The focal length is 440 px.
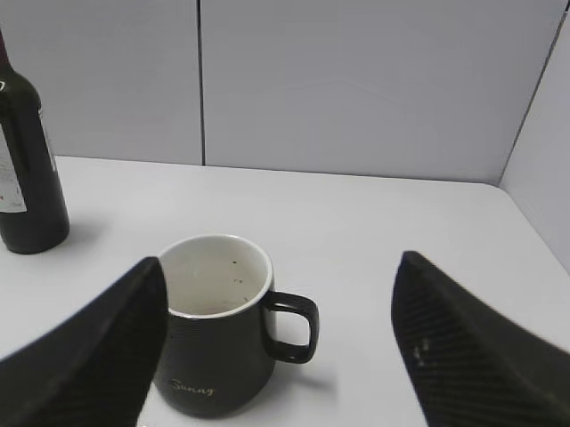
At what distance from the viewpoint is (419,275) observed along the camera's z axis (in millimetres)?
105

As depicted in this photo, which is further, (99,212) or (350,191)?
(350,191)

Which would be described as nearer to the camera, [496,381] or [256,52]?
[496,381]

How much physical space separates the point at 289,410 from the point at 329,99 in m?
0.351

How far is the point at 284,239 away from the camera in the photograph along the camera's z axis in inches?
17.65

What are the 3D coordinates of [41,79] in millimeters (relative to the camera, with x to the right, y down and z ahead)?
(-293, -141, 526)

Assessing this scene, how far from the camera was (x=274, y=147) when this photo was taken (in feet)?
1.837

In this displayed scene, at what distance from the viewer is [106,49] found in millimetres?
504

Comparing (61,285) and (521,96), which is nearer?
(61,285)

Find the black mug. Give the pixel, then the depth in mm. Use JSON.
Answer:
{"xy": [218, 330], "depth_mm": 247}

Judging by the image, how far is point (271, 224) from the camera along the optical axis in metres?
0.469

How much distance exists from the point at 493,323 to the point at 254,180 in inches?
18.62

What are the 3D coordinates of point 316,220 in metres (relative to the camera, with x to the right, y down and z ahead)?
(0.033, 0.025, 0.481)

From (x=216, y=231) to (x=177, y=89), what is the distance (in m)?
0.189

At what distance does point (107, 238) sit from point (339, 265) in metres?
0.230

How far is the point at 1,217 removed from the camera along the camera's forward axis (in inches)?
15.17

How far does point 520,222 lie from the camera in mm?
495

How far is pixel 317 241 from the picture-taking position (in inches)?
17.64
